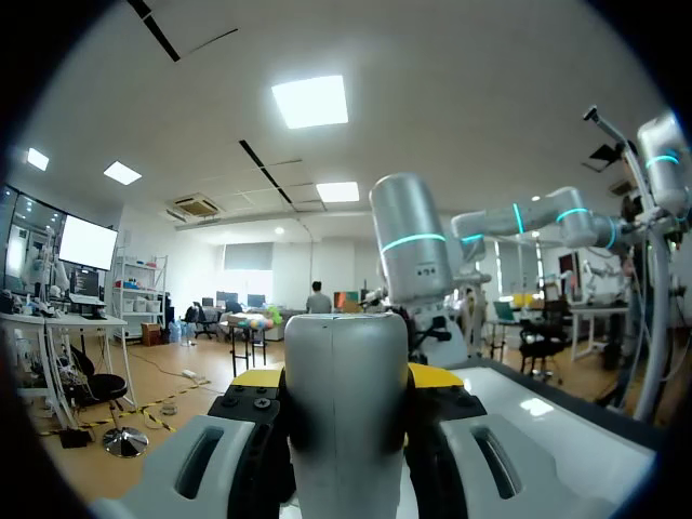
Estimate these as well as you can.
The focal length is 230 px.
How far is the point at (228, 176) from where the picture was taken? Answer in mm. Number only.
2655

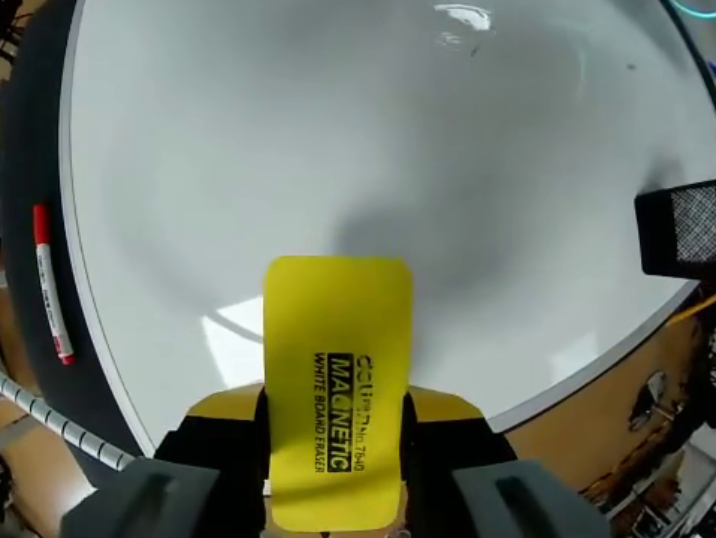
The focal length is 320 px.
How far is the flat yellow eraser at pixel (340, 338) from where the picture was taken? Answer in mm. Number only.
95

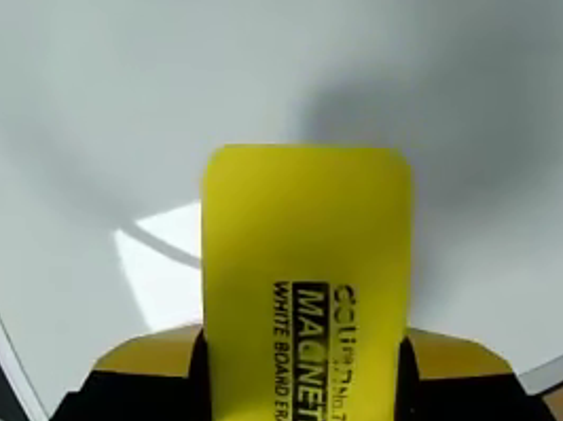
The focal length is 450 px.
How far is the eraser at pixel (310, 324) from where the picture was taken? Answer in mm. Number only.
96

